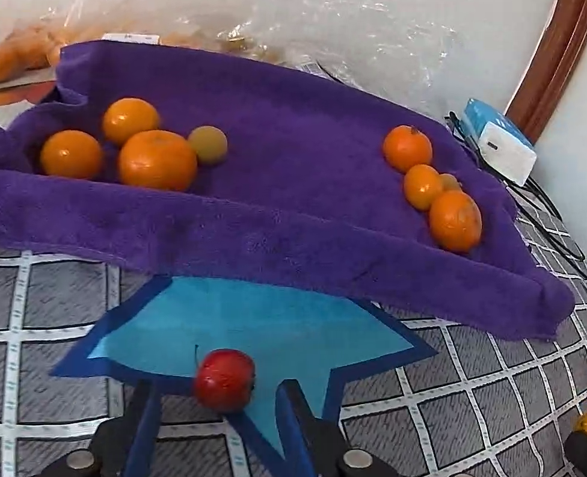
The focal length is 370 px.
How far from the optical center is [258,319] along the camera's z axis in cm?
15.5

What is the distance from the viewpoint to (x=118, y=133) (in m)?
0.19

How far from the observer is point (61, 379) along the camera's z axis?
0.10 m

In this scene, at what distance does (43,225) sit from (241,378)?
0.339 feet

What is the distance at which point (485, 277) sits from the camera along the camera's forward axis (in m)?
0.19

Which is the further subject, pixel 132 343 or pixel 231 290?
pixel 231 290

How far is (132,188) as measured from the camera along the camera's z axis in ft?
0.43

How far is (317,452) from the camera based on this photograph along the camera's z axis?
0.251 feet

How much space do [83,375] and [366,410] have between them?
114 millimetres

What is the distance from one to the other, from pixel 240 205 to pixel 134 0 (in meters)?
0.29

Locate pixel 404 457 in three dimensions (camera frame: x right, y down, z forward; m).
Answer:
(0.051, 0.088, 0.131)

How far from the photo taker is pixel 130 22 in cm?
28.9

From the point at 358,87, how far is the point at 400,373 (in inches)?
11.12

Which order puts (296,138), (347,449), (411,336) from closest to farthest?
(347,449) → (411,336) → (296,138)

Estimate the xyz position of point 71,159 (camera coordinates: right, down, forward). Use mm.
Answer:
(-104, -42, 153)

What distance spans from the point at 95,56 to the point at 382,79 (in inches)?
12.39

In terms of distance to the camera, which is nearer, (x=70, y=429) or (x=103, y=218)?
(x=70, y=429)

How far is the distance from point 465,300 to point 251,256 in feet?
0.41

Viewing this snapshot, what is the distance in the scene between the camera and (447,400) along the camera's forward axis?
0.525ft

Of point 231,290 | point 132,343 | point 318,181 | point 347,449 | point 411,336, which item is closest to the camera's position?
point 347,449

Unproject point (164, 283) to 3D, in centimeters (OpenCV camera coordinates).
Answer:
(-5.5, 1.9, 15.0)

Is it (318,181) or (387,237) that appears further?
(318,181)

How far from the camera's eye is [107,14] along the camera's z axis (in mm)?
278
